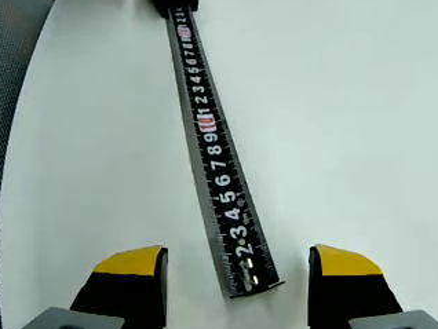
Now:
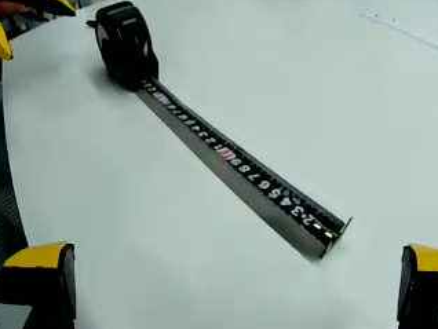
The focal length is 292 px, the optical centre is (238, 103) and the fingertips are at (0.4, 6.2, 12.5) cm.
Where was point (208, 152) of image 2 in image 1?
[189, 115]
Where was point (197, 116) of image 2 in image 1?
[206, 64]
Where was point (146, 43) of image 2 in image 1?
out of view
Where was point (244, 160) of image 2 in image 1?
[221, 139]
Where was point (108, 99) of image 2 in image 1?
[139, 23]
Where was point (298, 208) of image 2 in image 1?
[241, 229]
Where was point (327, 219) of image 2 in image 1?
[263, 261]
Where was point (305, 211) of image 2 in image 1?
[246, 236]
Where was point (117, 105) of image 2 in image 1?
[144, 32]
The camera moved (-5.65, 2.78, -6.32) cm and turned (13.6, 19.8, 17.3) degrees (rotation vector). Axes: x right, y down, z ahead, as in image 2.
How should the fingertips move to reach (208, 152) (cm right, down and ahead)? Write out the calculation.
Match in image 1: (189, 115)
Lens distortion: small
Without the rotation = (189, 115) rotated by (-13.6, -19.8, -17.3) degrees = (89, 227)
Shift in x = 89 - 208 = -119 px
Pixels from centre = 89 - 238 = -149 px
Depth = (focal length · move right - pixels from centre · move ahead) / shift = (292 · (-5.65) - (-149) · (-6.32)) / (-119) = (-1649.8 - 941.68) / (-119) = -2591.48 / (-119) = 21.8 cm
Right of the camera = (x - centre x) · depth / focal length = (208 - 238) · 21.8 / 292 = -2.2 cm
Down from the camera = (y - centre y) · depth / focal length = (152 - 103) · 21.8 / 292 = 3.7 cm
From the fingertips = (right, down, depth) - fingertips = (-2.2, 3.7, 21.8) - (0.4, 6.2, 12.5) = (-2.6, -2.5, 9.3) cm
Would the fingertips close on that exact spot? no
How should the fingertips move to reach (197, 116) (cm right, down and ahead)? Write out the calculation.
Match in image 1: (206, 64)
Lens distortion: small
Without the rotation = (206, 64) rotated by (-13.6, -19.8, -17.3) degrees = (96, 162)
Shift in x = 96 - 197 = -101 px
Pixels from centre = 96 - 238 = -142 px
Depth = (focal length · move right - pixels from centre · move ahead) / shift = (292 · (-5.65) - (-142) · (-6.32)) / (-101) = (-1649.8 - 897.44) / (-101) = -2547.24 / (-101) = 25.2 cm
Right of the camera = (x - centre x) · depth / focal length = (197 - 238) · 25.2 / 292 = -3.5 cm
Down from the camera = (y - centre y) · depth / focal length = (116 - 103) · 25.2 / 292 = 1.1 cm
From the fingertips = (right, down, depth) - fingertips = (-3.5, 1.1, 25.2) - (0.4, 6.2, 12.5) = (-3.9, -5.1, 12.7) cm
Would the fingertips close on that exact spot? no
